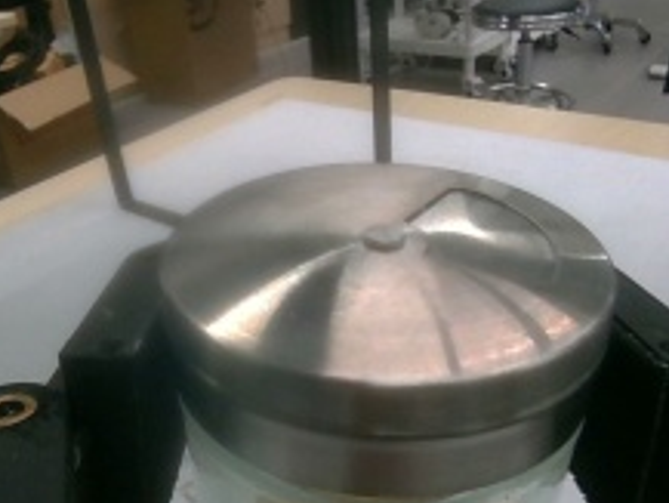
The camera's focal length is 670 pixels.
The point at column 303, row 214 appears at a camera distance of 8.9 centimetres.
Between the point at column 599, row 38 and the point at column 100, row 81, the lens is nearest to the point at column 100, row 81.
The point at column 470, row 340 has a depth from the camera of 6.7 centimetres.
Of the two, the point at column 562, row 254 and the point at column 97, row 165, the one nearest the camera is the point at column 562, row 254.
